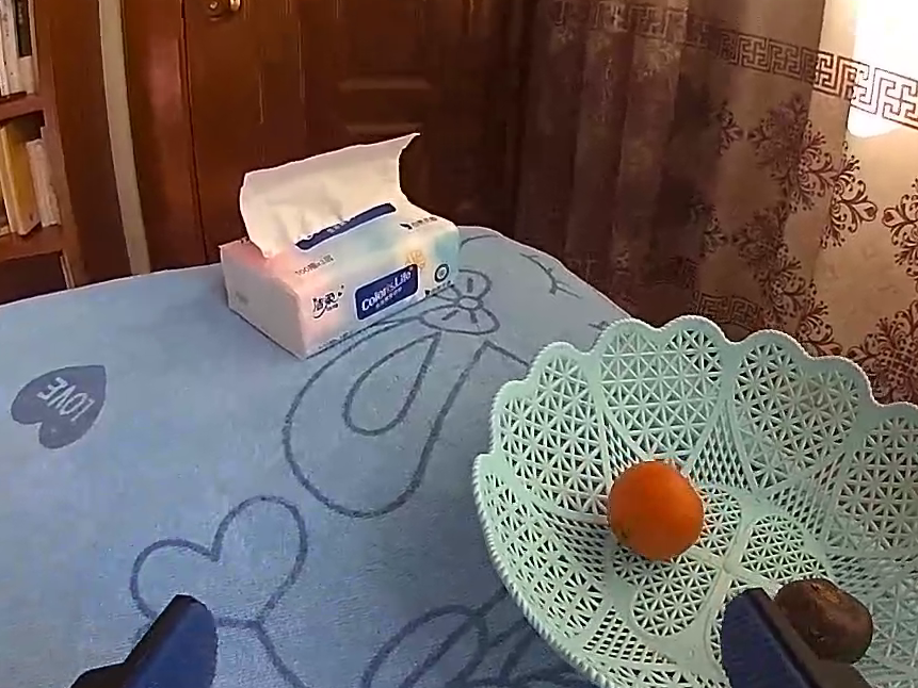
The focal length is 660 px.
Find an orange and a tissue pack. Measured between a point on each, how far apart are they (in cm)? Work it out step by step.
Orange: at (651, 508), depth ≈ 24.1 cm
Tissue pack: at (337, 288), depth ≈ 36.0 cm
Gap in the image plane ≈ 17.9 cm
Depth gap = 36.0 − 24.1 = 11.9 cm
Straight-line distance = √(gap in the image plane² + depth gap²) = √(17.9² + 11.9²) = 21.5 cm
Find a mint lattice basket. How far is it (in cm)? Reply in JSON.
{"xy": [881, 437], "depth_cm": 26.8}
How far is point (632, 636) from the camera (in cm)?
23.2
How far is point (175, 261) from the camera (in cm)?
128.6
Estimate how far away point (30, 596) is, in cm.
22.1
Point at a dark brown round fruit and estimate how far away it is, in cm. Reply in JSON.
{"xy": [825, 618], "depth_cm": 20.2}
